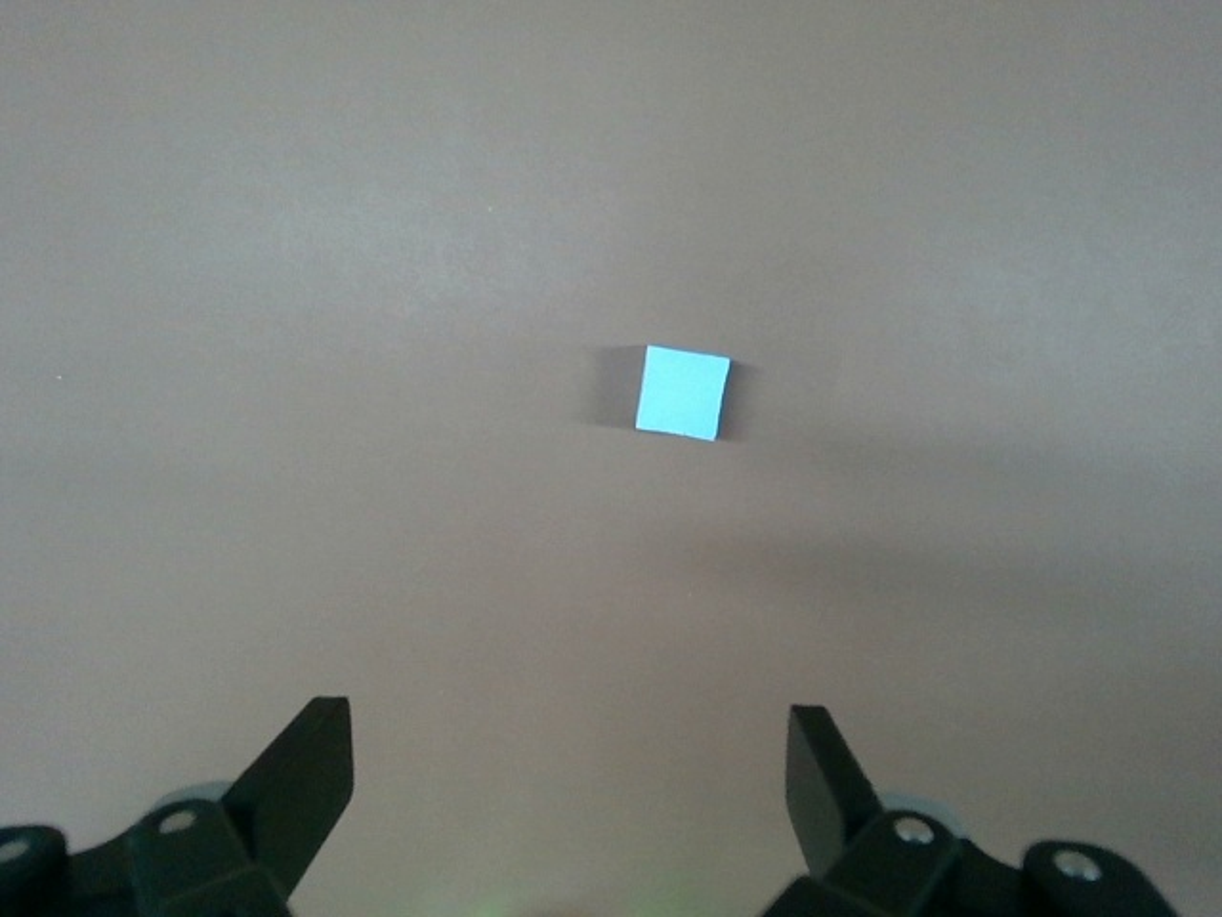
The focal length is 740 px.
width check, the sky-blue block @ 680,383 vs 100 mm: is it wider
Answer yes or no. No.
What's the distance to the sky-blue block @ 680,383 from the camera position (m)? It's 0.532 m away.
